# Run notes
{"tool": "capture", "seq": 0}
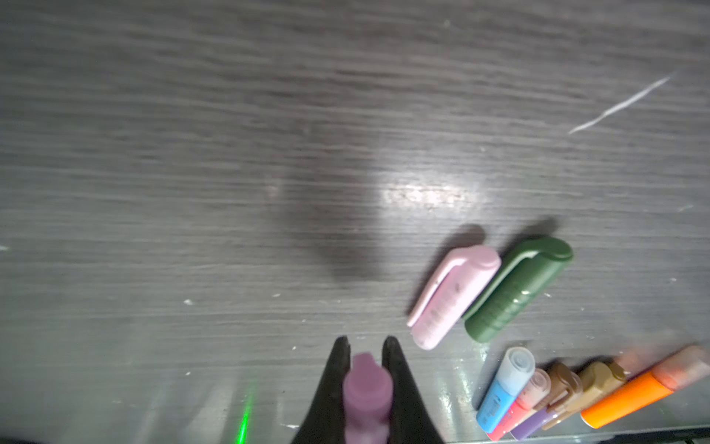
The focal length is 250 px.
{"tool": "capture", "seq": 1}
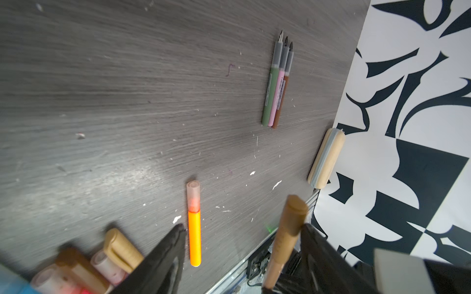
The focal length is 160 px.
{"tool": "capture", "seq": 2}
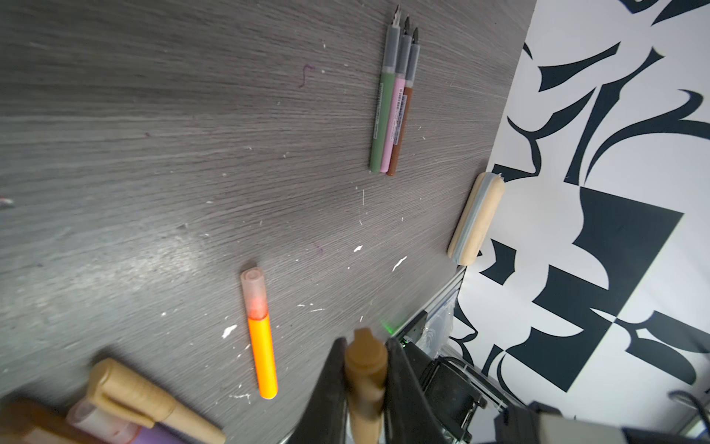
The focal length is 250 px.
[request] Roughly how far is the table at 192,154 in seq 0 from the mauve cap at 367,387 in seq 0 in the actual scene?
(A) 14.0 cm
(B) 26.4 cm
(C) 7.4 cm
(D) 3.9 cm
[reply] (C) 7.4 cm
